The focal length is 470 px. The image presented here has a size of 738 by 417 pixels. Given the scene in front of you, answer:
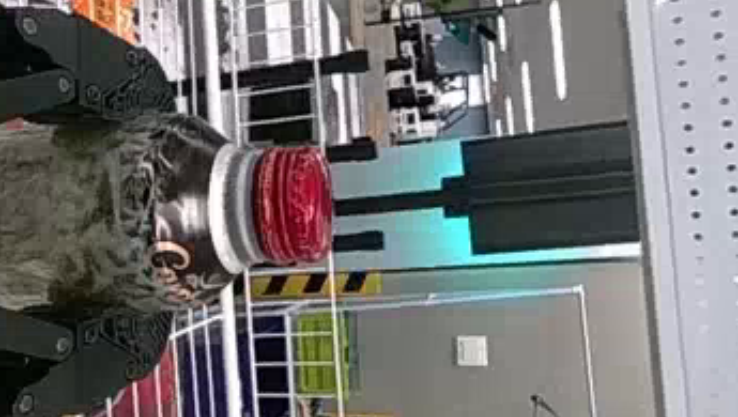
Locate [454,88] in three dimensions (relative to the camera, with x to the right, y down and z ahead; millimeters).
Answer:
(1630, -2309, 9066)

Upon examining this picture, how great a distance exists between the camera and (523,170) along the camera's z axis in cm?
126.2

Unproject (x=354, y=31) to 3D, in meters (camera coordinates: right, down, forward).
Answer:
(-0.203, -2.296, 6.003)

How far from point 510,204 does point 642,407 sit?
1.204m

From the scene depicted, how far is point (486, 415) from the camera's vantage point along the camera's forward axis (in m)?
1.900

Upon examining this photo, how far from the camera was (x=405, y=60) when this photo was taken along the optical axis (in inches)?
330.17

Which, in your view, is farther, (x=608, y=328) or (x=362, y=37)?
(x=362, y=37)

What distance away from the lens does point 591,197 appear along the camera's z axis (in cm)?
122.5

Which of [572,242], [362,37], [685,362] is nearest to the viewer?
[685,362]

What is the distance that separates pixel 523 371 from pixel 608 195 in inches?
37.54

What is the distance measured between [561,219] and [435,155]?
88.6cm

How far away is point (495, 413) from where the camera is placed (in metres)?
1.894

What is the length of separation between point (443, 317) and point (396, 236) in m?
0.398

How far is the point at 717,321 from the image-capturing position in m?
0.341

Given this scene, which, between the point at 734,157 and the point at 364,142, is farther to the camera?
the point at 364,142

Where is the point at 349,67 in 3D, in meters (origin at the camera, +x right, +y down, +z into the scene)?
(-0.067, -0.473, 1.555)

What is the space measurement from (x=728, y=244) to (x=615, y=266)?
67.33 inches

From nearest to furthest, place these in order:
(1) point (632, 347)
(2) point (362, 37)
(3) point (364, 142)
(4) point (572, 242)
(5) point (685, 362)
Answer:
(5) point (685, 362), (4) point (572, 242), (3) point (364, 142), (1) point (632, 347), (2) point (362, 37)

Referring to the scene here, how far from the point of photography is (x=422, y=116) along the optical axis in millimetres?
8808

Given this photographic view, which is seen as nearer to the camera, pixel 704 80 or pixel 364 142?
pixel 704 80

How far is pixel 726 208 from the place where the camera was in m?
0.342

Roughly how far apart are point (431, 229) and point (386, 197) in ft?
2.626

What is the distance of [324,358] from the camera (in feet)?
5.623
